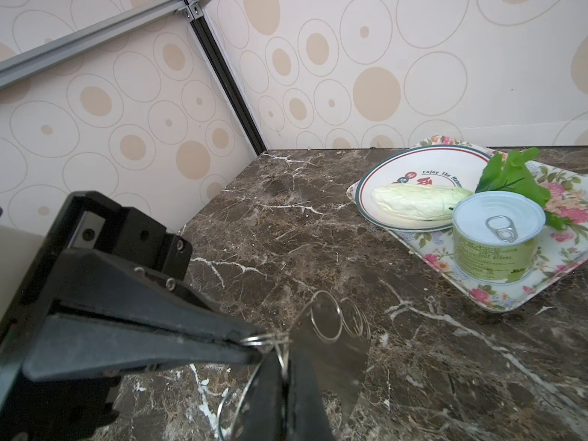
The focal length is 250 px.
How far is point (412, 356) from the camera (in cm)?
26.1
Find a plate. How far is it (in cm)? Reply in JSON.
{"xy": [447, 164], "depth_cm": 41.7}
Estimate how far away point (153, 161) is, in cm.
67.3
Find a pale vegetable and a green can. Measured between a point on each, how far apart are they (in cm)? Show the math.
Pale vegetable: pixel (424, 203), depth: about 33.4 cm
Green can: pixel (499, 222), depth: about 25.6 cm
Offset across the image: about 4.1 cm
Depth offset = 33.4 - 25.6 = 7.8 cm
Distance = sqrt(offset across the image^2 + depth offset^2) = sqrt(4.1^2 + 7.8^2) = 8.8 cm
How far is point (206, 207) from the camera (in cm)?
71.4
